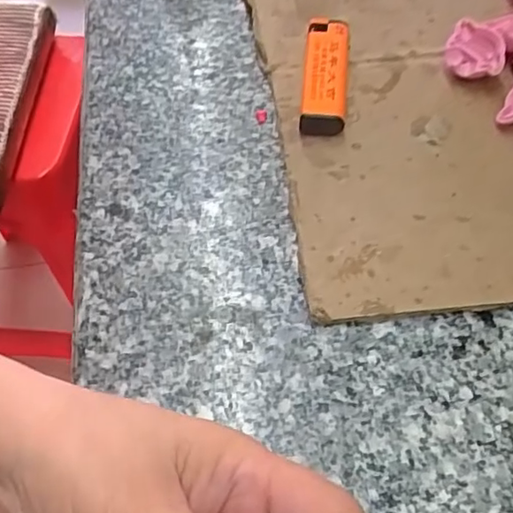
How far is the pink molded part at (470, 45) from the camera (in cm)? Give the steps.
Endpoints: (443, 50), (506, 50)
Physical span ≈ 3.4 cm
Span in pixels = 506 - 443 = 63 px
Focal length ≈ 580 px
Depth = focal length * physical span / span in pixels = 580 * 3.4 / 63 = 31.3 cm
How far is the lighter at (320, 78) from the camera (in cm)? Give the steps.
Endpoints: (330, 20), (321, 137)
Physical span ≈ 6.4 cm
Span in pixels = sqrt((330 - 321)^2 + (137 - 20)^2) = 117 px
Depth = focal length * physical span / span in pixels = 580 * 6.4 / 117 = 31.7 cm
